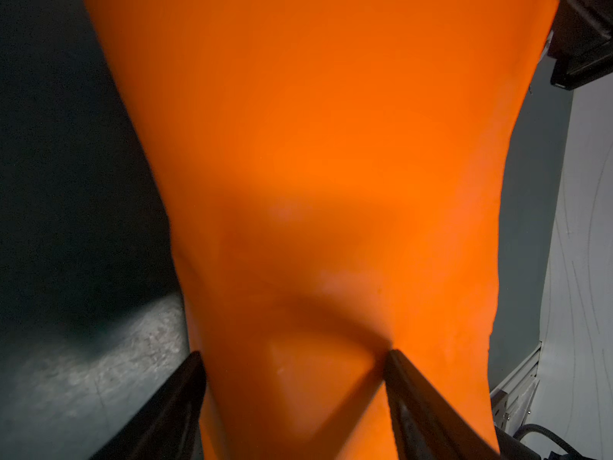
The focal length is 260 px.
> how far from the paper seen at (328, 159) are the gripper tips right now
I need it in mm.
74 millimeters
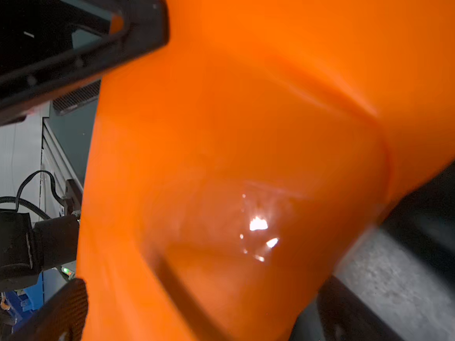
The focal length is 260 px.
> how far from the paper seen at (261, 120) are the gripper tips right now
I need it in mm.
63 millimeters
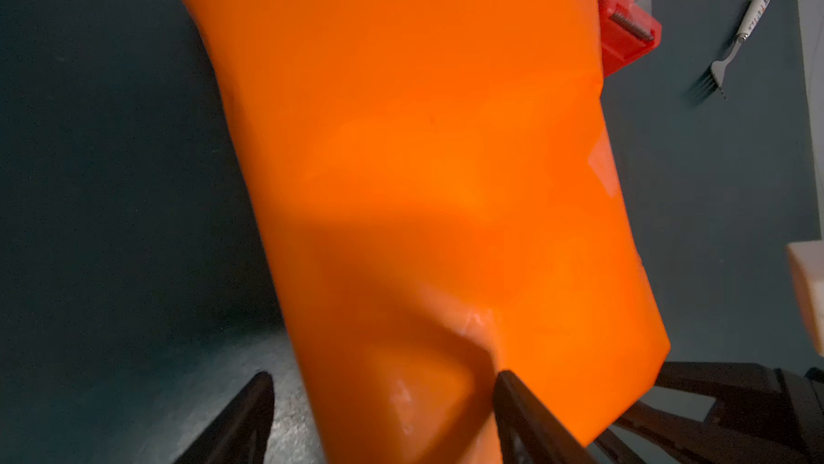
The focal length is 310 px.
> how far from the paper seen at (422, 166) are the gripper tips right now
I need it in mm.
66 millimeters
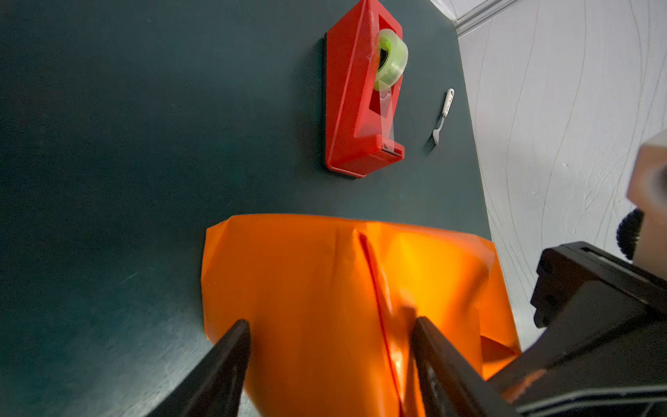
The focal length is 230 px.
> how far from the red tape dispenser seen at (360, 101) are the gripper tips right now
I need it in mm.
190 millimeters
